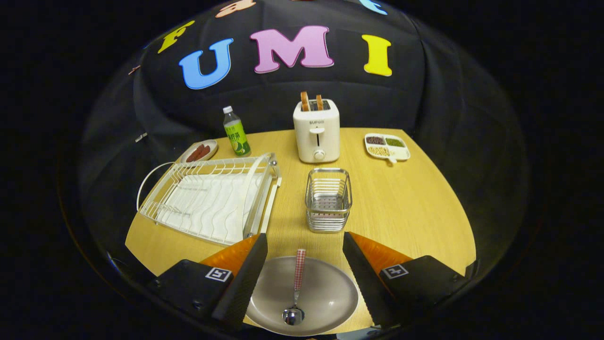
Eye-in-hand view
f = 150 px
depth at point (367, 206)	31.6cm
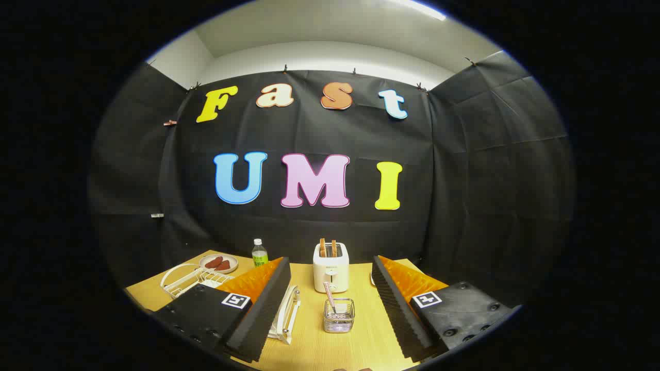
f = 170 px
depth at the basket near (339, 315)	34.2cm
